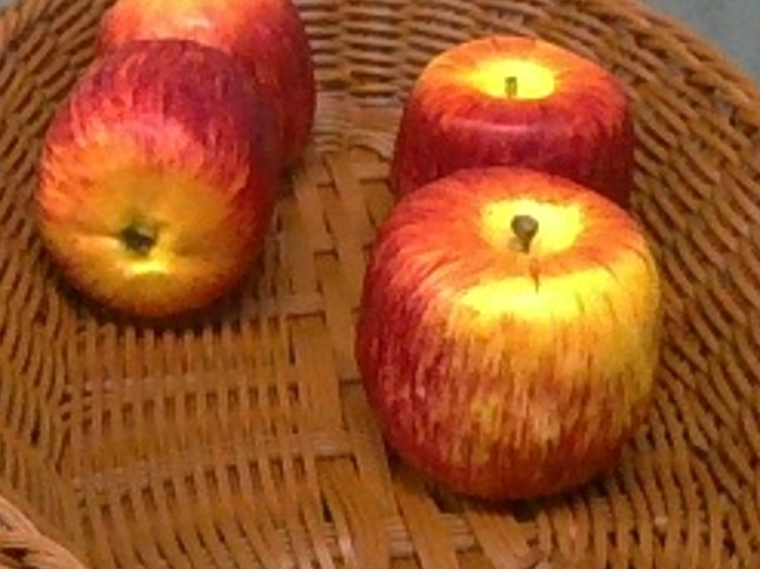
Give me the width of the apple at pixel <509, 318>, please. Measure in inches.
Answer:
Around 2.6 inches.
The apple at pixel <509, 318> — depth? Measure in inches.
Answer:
Around 9.9 inches.
